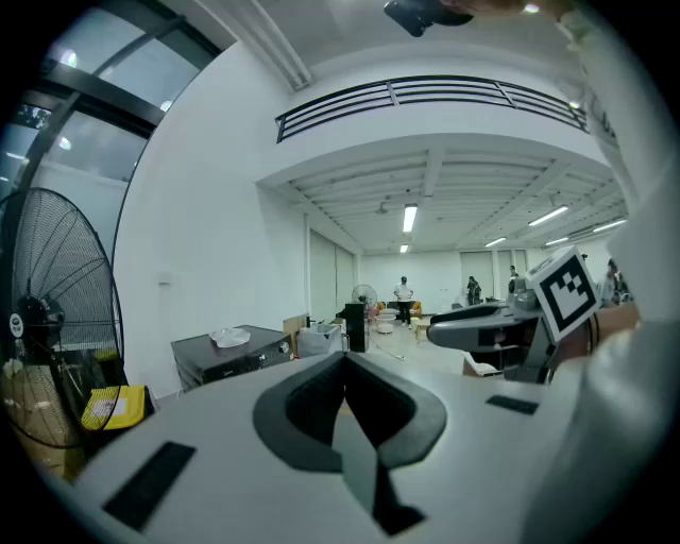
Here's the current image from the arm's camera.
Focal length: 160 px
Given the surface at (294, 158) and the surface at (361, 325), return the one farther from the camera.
surface at (361, 325)
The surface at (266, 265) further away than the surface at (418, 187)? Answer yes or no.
No.
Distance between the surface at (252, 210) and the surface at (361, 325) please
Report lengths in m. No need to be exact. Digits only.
2.7
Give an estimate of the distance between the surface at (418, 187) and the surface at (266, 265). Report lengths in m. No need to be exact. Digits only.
2.4
